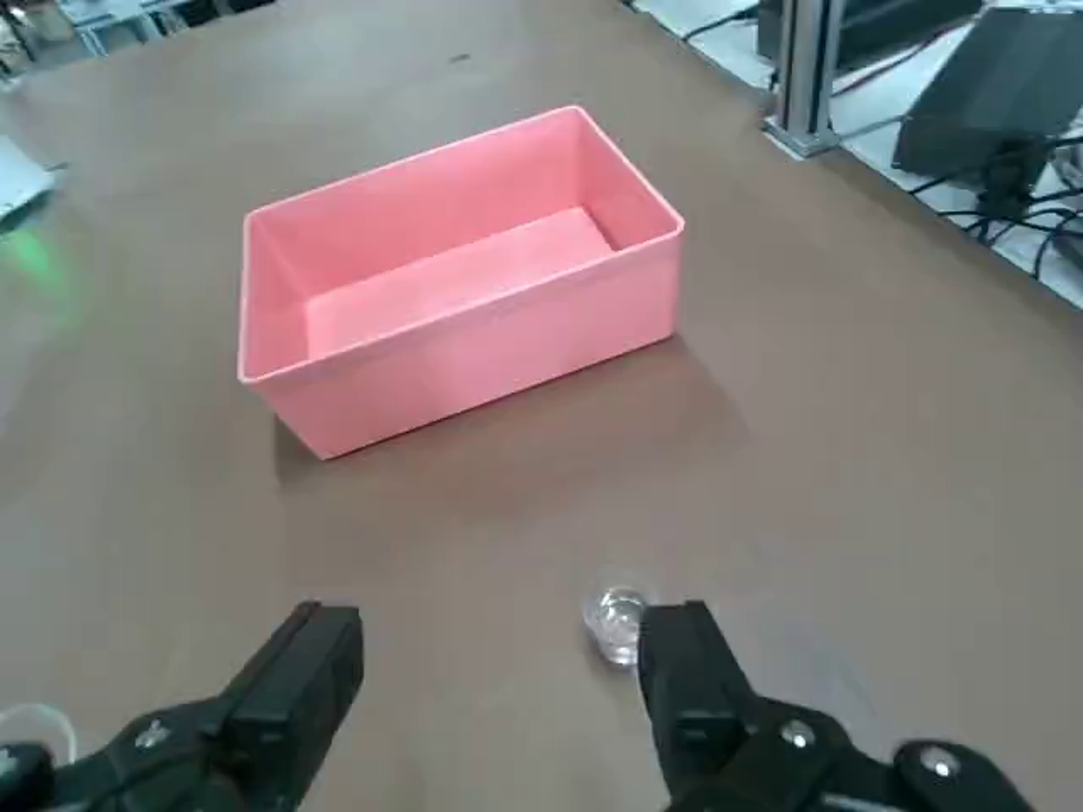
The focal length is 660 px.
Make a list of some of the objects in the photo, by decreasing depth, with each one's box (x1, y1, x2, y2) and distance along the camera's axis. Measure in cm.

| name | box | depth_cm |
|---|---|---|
| pink rectangular box | [239, 107, 684, 458] | 62.8 |
| clear glass object | [584, 584, 650, 668] | 38.3 |

